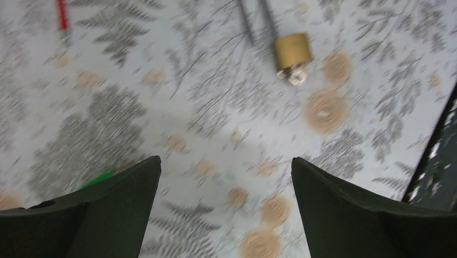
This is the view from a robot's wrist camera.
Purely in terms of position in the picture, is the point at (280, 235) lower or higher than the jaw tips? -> Lower.
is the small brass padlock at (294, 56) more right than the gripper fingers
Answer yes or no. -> Yes.
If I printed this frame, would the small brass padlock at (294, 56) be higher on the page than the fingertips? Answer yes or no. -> Yes.
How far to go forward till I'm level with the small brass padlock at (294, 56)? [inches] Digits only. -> 3.7
